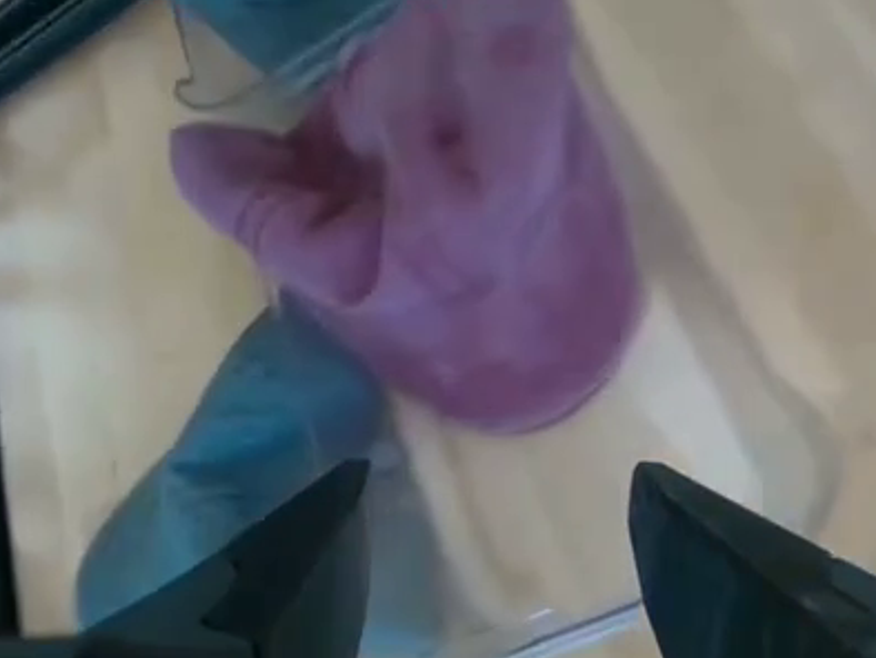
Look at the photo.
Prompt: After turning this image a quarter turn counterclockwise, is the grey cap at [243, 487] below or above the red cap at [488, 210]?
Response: below

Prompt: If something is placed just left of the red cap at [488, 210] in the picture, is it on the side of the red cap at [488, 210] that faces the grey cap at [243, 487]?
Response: yes

